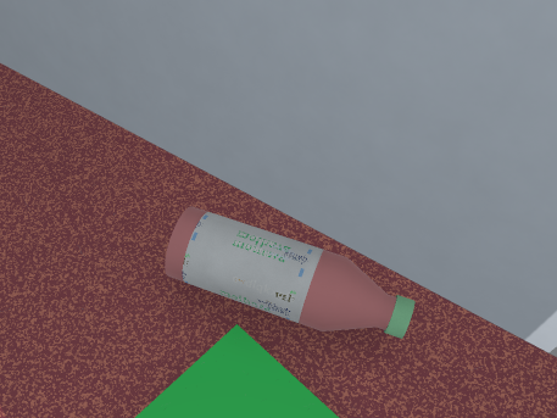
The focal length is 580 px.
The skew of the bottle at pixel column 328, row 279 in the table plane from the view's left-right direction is 19°.
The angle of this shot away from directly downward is 36°.
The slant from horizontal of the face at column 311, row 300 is 48°.
